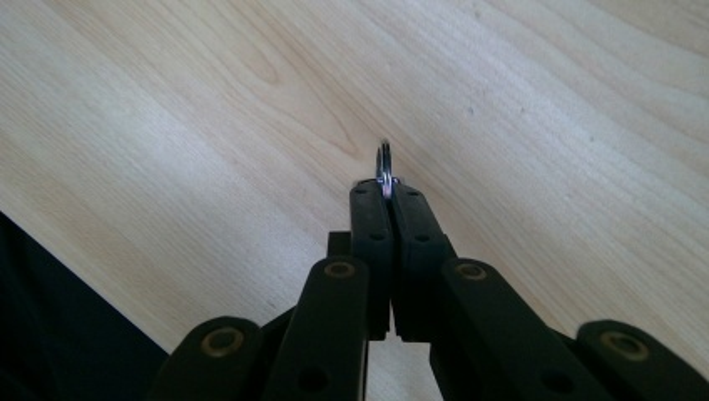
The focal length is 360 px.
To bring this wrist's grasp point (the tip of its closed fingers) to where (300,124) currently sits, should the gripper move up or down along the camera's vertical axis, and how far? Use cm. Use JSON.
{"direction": "up", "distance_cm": 4.1}

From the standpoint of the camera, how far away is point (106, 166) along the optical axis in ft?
0.554

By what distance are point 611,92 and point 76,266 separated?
0.257m

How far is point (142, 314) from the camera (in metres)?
0.173

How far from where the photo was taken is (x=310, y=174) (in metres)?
0.165

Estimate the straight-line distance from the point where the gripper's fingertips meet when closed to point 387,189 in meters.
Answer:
0.010

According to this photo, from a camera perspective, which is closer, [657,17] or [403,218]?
[403,218]

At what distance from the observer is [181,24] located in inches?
6.40

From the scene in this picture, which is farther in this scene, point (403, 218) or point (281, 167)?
point (281, 167)

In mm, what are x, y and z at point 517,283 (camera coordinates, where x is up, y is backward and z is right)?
(-38, -165, 74)

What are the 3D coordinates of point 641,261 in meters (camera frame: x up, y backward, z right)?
(-0.027, -0.162, 0.129)

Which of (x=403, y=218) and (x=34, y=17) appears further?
(x=34, y=17)

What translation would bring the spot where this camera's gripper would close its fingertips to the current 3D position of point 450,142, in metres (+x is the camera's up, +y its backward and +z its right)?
(0.032, -0.049, 0.034)

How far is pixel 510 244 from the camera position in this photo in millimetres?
163

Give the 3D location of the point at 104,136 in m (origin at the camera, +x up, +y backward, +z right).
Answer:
(0.030, -0.168, -0.116)

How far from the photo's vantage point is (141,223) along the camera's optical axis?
0.170 m

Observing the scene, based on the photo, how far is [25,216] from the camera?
0.565 ft

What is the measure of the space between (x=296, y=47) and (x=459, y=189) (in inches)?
3.78

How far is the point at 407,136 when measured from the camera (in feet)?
0.531

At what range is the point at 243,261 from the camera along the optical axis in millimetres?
169

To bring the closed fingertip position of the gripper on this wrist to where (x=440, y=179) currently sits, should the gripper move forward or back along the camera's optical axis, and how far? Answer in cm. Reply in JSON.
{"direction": "forward", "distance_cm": 5.0}

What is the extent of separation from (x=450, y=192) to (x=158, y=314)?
5.86 inches

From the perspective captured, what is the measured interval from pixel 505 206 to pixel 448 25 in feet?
0.272

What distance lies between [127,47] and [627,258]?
245 mm
